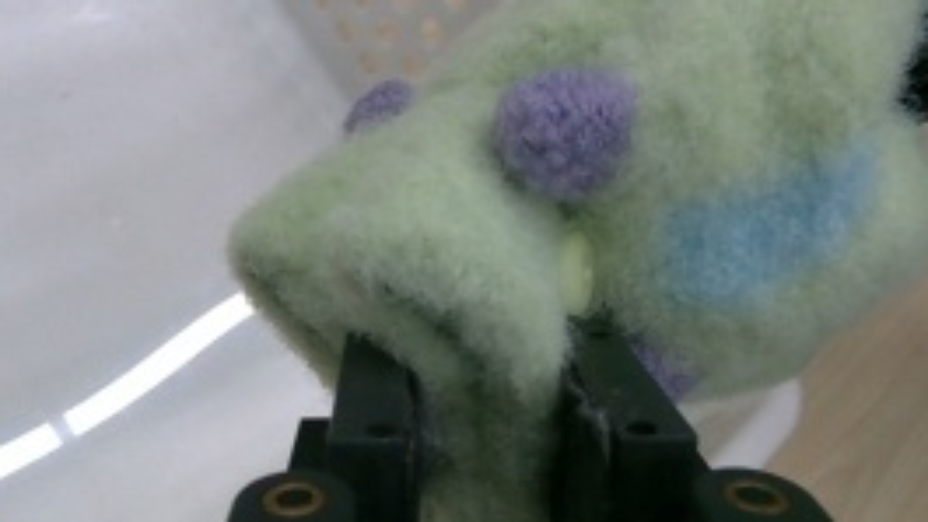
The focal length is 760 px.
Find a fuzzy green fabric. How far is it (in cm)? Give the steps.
Position in the image: (765, 218)
Endpoints: (516, 0), (786, 375)
Size in pixels = √((786 − 516)² + (375 − 0)²) = 462 px
Actual size ≈ 6.0 cm
Depth = focal length × actual size / size in pixels = 760 × 6.0 / 462 = 9.9 cm
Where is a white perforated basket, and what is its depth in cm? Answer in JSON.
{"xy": [1, 89], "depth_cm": 22.8}
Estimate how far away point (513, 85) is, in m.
0.09
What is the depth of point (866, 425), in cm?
31.6
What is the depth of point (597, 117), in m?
0.09
